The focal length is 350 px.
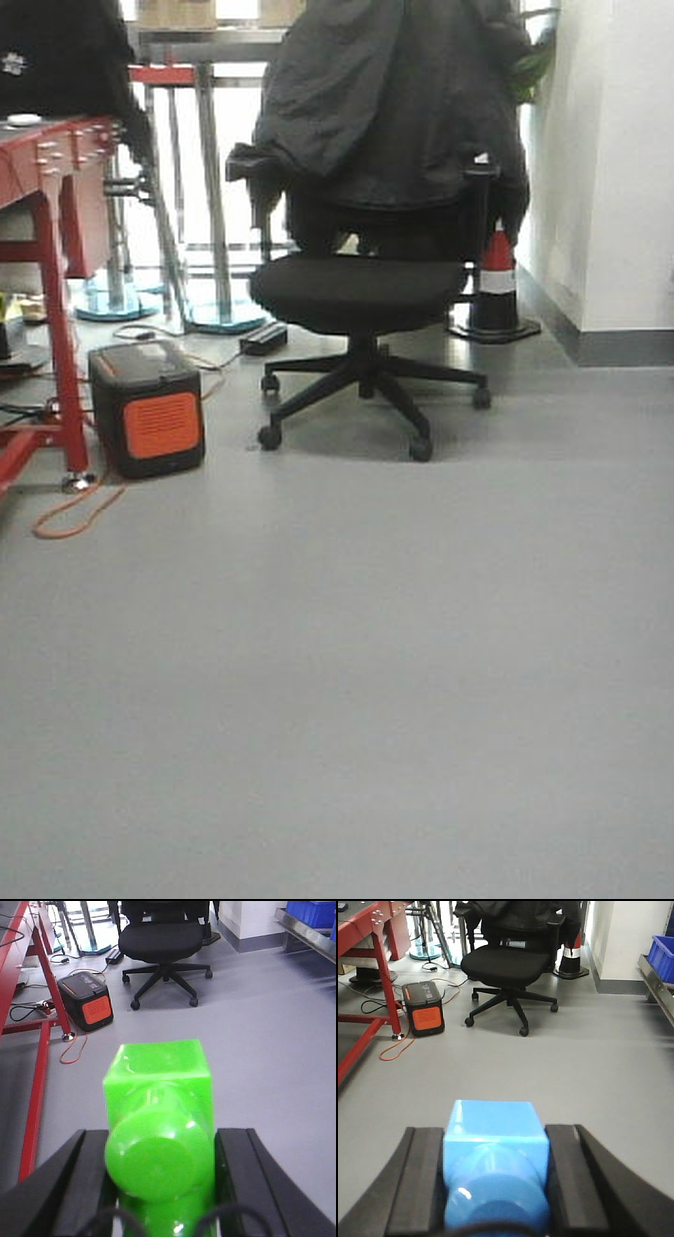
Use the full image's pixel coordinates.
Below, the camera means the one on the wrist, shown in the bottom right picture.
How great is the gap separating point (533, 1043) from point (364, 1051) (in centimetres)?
100.4

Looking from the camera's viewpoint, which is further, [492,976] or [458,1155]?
[492,976]

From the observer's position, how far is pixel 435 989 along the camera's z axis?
2161mm

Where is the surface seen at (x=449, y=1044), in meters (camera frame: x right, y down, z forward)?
(-0.345, -0.146, 2.092)

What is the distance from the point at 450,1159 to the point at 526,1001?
8.092ft

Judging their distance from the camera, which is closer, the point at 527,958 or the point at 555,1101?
the point at 555,1101

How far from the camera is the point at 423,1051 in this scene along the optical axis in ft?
6.687

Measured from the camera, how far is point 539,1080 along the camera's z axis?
1.828m

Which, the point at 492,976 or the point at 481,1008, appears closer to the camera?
the point at 492,976

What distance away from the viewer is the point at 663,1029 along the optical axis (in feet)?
7.185

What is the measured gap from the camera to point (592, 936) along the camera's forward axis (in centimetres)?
287.1

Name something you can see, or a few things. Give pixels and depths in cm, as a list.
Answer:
- blue block (492, 1118): 11.0 cm

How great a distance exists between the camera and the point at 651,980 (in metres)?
2.049

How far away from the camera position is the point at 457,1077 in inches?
72.97

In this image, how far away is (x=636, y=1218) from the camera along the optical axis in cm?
6.9

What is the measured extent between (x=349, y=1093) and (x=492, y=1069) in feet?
2.445

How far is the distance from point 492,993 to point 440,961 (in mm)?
956

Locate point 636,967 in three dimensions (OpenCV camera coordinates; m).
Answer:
(0.892, -0.695, 2.427)
